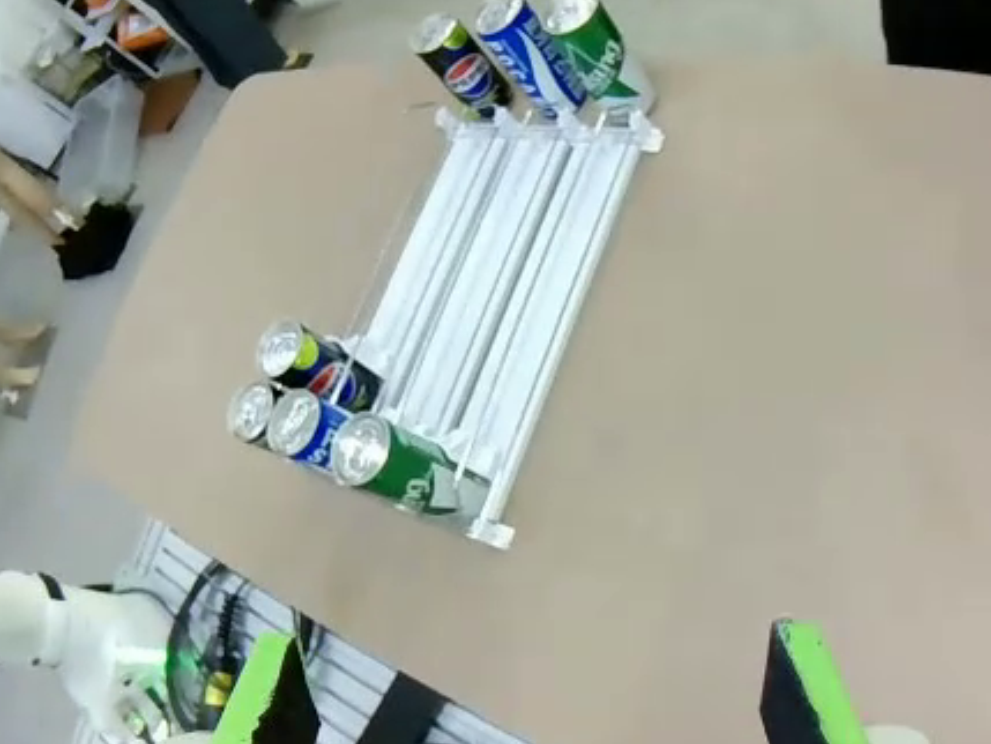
[request] To centre the blue can at <306, 423> in the frame, would a left or right pan of the camera help?
[reply] Left.
[request] Would the blue can at <306, 423> be cut away before the middle if you cropped the photo bit by bit from its right side?
[reply] No.
